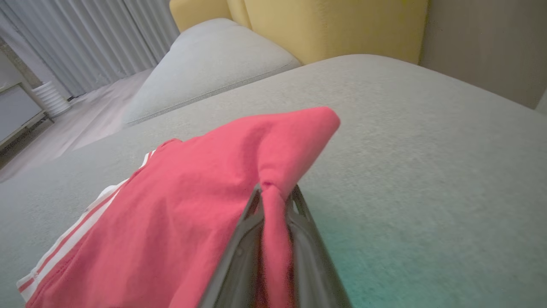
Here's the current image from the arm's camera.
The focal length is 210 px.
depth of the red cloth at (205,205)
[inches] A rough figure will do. 4
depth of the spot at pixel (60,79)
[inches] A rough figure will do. 115
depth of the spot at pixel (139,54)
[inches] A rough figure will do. 119
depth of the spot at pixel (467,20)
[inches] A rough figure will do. 17
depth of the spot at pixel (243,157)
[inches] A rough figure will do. 4
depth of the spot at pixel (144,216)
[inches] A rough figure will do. 5
